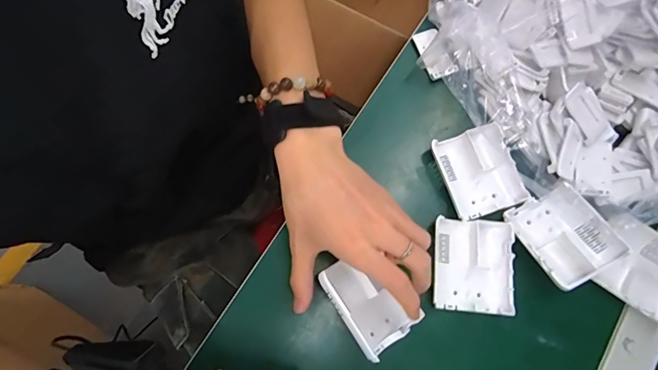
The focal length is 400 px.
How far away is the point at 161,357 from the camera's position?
0.299 metres

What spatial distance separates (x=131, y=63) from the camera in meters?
0.222

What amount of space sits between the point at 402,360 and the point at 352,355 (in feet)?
0.148

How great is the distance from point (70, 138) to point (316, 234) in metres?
0.171

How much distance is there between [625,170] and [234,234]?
1.440 ft

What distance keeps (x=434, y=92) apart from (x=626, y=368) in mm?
301

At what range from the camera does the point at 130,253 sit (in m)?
0.456

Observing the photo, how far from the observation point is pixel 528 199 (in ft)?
1.184

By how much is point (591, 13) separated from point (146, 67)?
386 mm

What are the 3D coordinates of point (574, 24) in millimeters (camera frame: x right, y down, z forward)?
(230, -150, 372)

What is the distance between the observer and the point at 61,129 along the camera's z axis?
0.766ft

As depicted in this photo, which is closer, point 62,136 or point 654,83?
point 62,136

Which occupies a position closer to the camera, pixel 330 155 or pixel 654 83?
pixel 330 155

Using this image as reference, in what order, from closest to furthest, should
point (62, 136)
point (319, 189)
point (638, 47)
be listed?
point (62, 136)
point (319, 189)
point (638, 47)

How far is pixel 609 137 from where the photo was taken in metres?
0.386

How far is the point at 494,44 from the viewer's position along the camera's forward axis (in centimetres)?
35.9

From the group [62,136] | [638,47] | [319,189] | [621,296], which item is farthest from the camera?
[638,47]

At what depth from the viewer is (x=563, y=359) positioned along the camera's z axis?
0.344 meters

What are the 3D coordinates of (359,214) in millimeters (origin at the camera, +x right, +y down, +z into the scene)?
(22, 22, 293)

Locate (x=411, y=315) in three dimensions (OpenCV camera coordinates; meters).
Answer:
(0.065, 0.103, 0.313)

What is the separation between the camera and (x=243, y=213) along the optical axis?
1.686ft

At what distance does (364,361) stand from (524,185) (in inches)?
8.52

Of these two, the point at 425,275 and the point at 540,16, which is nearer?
the point at 425,275
